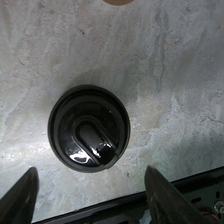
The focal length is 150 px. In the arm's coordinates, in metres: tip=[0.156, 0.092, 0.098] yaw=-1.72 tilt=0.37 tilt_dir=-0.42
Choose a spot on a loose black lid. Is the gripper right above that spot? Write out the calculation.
Loose black lid: pixel (89, 127)
Where the gripper would land: (84, 141)
Error right in the image ≈ 0.005 m
Error up in the image ≈ 0.012 m
Image right, in the arm's axes = (cos(yaw), sin(yaw)) = (cos(-1.72), sin(-1.72)) = (-0.149, -0.989)
Image up, in the arm's axes = (-sin(yaw), cos(yaw)) = (0.989, -0.149)
Move = error right * image right + error up * image up = 0.005 * (-0.149, -0.989) + 0.012 * (0.989, -0.149) = (0.011, -0.007) m
New position = tip + move = (0.156, 0.092) + (0.011, -0.007) = (0.167, 0.085) m
Distance to move = sqrt(0.011^2 + (-0.007)^2) = 0.013 m
Lined up (within 0.02 m)? 0.013 < 0.02, so yes
